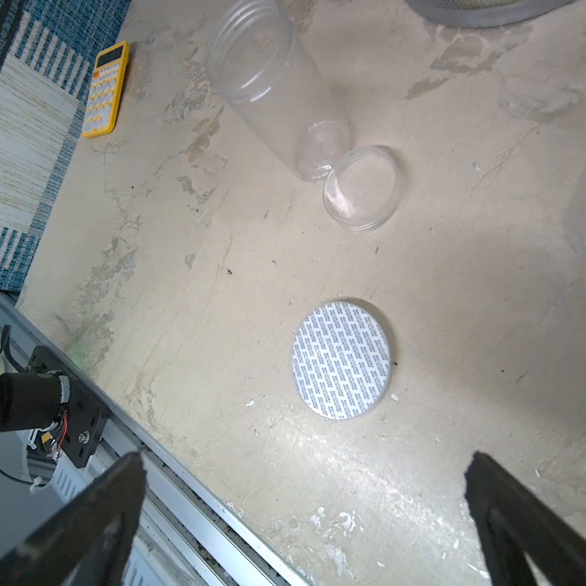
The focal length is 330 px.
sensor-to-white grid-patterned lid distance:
10 inches
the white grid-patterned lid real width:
3 inches
